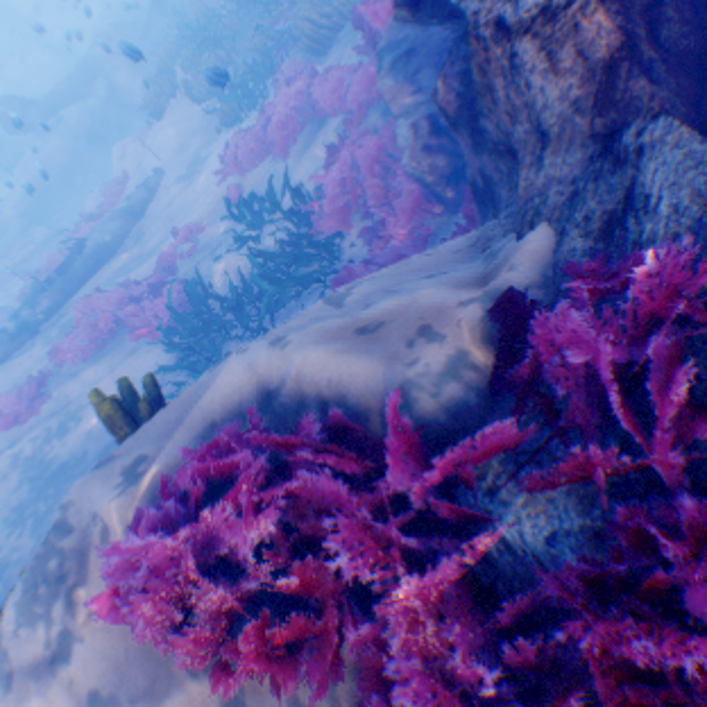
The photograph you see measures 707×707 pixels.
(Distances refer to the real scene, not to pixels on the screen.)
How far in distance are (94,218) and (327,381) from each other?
56.5ft

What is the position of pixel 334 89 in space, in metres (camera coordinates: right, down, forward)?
(-0.39, -4.68, 12.42)

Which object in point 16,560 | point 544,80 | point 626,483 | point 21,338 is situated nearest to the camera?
point 626,483

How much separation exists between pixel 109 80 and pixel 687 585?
101ft

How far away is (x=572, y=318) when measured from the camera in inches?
137

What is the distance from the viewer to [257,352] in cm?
466

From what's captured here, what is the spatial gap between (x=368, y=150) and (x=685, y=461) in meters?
8.05

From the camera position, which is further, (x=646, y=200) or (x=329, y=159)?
(x=329, y=159)

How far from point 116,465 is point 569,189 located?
340 cm

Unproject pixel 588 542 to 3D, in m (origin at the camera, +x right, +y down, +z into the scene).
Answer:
(0.90, 0.73, 3.21)

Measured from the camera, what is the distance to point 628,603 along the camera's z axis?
2.93 m

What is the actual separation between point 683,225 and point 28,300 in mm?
16032

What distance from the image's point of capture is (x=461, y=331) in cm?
422

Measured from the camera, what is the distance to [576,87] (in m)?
4.74

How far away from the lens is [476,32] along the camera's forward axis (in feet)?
16.0

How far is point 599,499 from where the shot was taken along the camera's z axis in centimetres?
328

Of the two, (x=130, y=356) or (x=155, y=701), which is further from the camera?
(x=130, y=356)

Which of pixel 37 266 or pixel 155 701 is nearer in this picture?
pixel 155 701

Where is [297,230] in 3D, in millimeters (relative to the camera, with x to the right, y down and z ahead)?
(-965, -2062, 11686)

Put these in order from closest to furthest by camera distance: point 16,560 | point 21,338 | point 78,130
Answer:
point 16,560 → point 21,338 → point 78,130

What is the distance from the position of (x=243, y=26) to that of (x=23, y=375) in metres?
11.5

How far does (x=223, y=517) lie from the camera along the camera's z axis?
141 inches

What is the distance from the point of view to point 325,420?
4266mm
